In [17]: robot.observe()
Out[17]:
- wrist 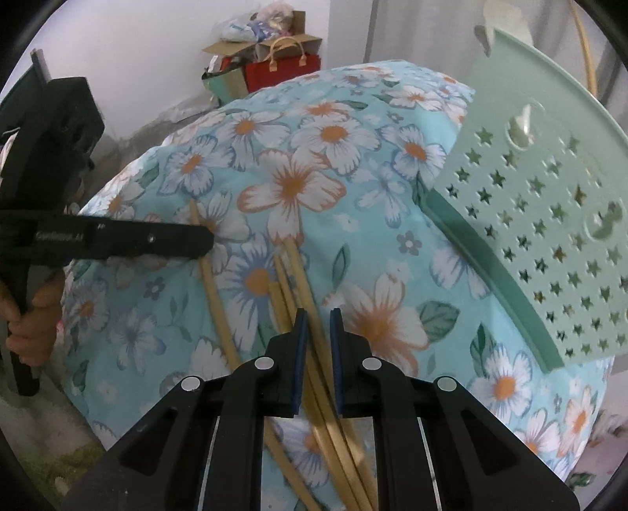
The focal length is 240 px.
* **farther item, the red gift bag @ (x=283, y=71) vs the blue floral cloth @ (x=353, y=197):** the red gift bag
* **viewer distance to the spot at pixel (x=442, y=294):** 12 cm
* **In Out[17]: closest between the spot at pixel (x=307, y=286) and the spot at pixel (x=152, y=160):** the spot at pixel (x=307, y=286)
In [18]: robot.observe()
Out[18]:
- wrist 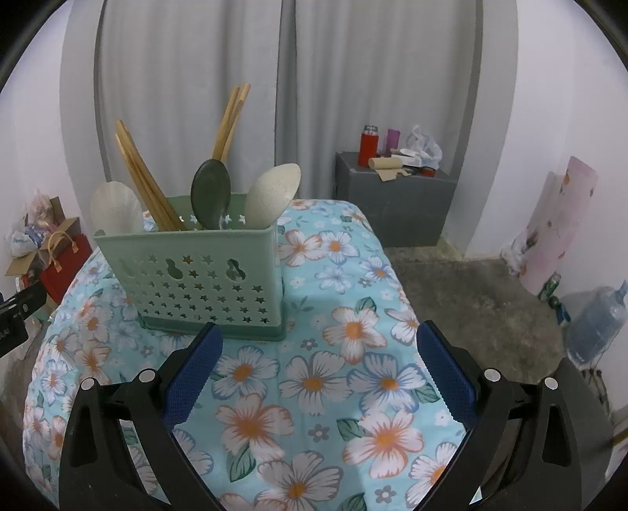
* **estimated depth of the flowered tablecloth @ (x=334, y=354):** 22 cm
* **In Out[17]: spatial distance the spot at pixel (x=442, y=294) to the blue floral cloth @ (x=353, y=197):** 7 cm
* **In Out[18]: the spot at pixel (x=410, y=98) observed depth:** 98 cm
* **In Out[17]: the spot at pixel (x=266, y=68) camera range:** 79 cm
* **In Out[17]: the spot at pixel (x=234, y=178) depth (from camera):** 14 cm
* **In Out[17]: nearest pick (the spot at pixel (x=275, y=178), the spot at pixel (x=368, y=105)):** the spot at pixel (x=275, y=178)
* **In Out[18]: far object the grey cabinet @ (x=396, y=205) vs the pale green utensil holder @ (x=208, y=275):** the grey cabinet
